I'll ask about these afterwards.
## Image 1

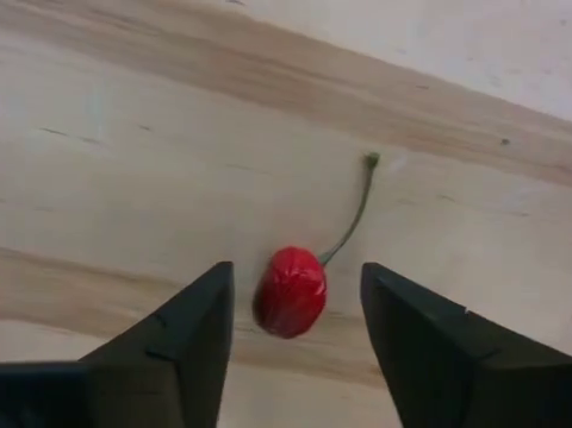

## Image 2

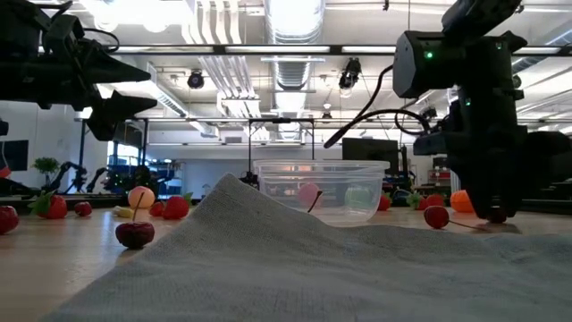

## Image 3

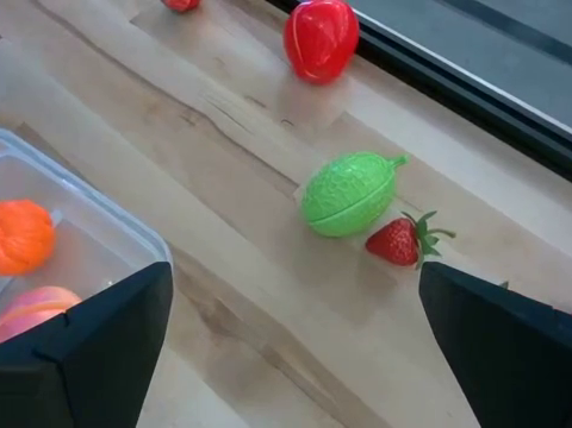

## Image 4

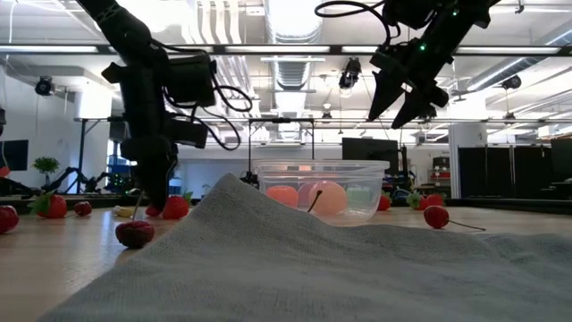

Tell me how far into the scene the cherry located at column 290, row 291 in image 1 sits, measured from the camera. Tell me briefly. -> Somewhere near 4.1in.
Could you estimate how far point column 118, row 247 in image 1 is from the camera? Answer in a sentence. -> It's 4.3in away.
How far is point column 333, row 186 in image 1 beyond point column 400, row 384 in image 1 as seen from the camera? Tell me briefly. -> Approximately 1.0in.
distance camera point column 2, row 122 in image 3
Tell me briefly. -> 12.7in.
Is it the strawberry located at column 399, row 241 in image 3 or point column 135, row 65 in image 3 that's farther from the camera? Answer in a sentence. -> The more distant is point column 135, row 65 in image 3.
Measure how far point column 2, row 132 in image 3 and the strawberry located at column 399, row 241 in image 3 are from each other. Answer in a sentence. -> They're about 10.3in apart.
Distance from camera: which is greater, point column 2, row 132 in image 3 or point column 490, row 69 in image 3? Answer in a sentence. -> Point column 490, row 69 in image 3 lies farther out.
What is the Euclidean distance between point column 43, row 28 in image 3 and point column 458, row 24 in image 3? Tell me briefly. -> Around 57.0in, point to point.
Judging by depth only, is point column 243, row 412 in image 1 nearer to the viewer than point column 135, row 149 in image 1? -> no
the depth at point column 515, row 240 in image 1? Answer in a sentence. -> It's about 4.7in away.
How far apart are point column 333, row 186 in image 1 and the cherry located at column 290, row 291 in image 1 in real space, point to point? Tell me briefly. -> Around 1.2in.
